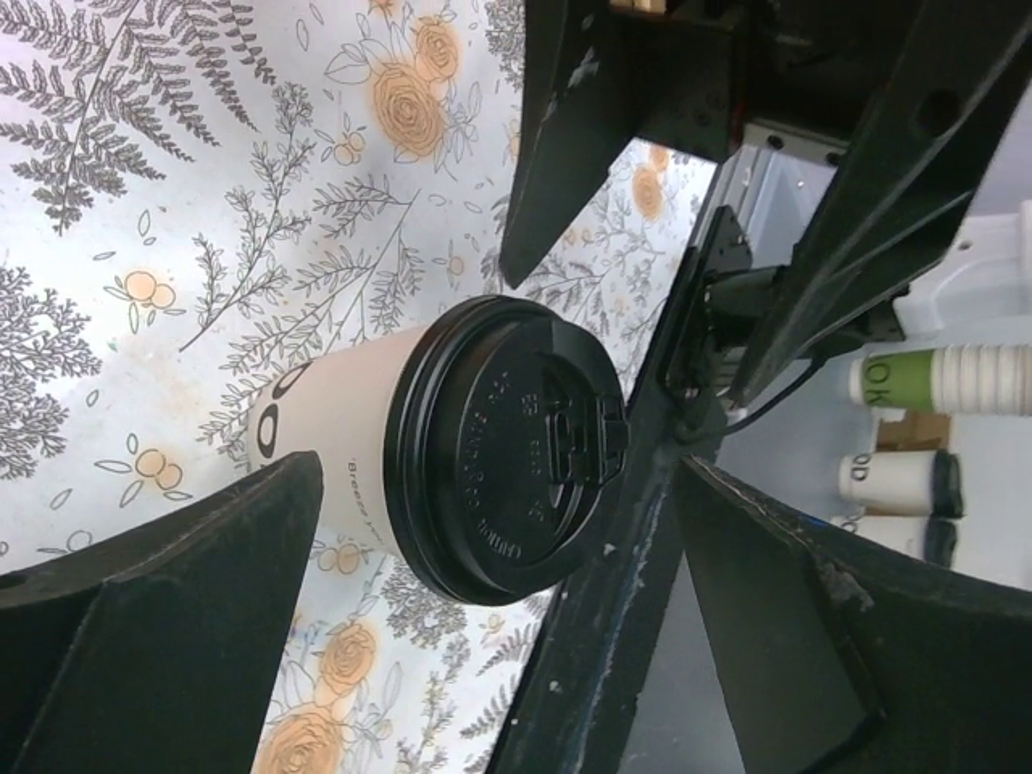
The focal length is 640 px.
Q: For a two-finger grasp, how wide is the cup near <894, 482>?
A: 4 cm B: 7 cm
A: B
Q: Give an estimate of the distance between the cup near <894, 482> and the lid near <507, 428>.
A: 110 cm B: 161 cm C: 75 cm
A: C
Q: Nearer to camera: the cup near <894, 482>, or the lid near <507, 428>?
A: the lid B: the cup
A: A
